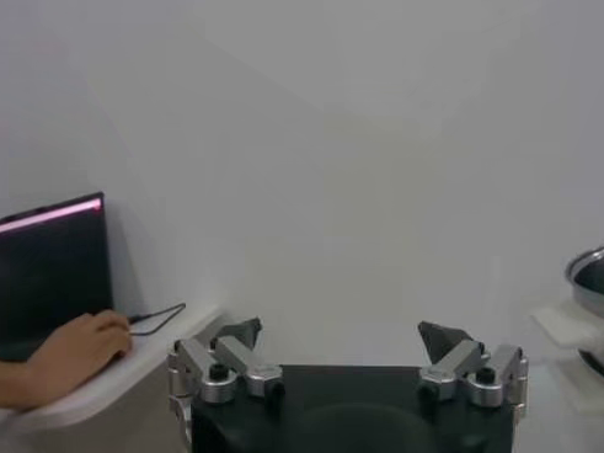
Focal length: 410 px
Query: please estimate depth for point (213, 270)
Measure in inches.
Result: 29.2
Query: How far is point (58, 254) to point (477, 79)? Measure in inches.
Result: 30.9
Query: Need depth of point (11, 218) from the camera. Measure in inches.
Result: 31.4
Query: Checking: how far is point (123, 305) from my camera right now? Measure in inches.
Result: 31.4
